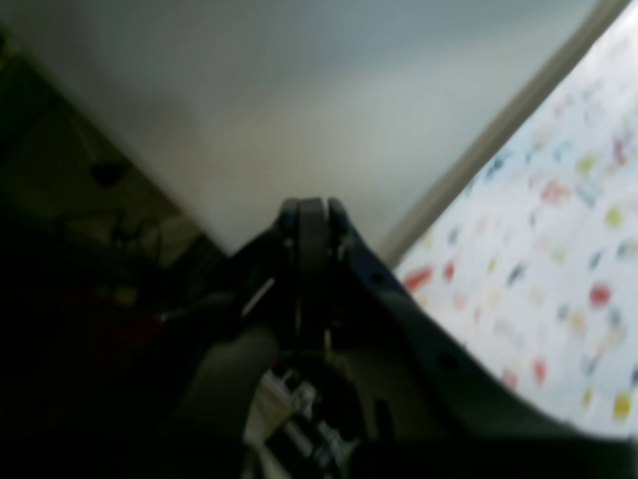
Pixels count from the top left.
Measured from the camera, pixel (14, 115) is 44.8 in away.
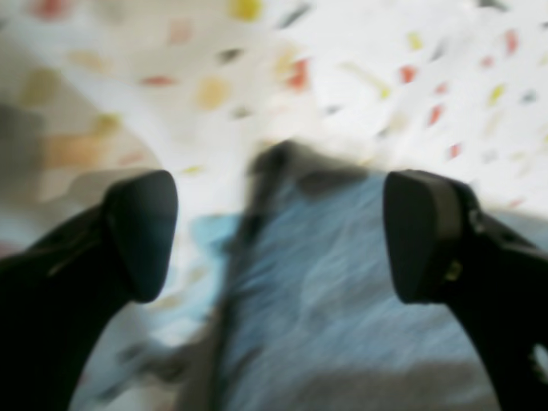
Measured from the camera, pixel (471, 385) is 7.8 in away.
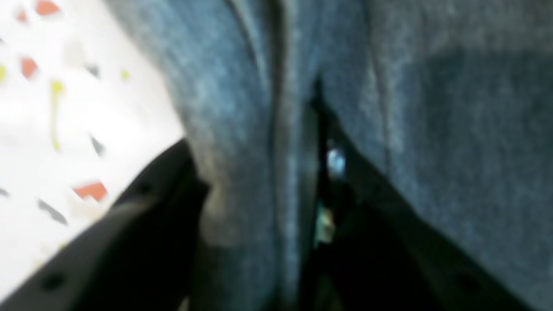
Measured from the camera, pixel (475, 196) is 5.1 in away.
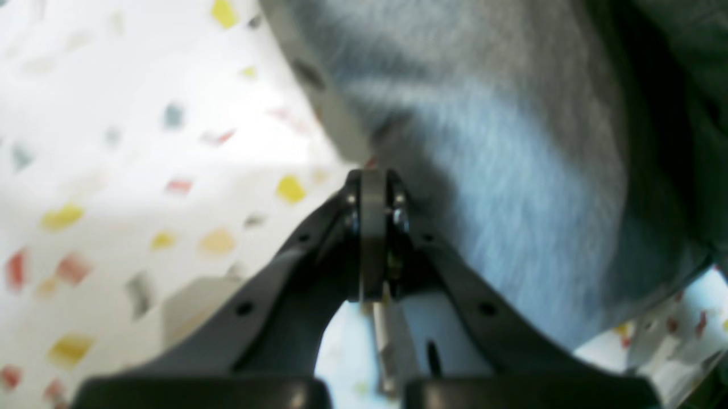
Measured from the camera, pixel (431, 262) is 3.1 in away.
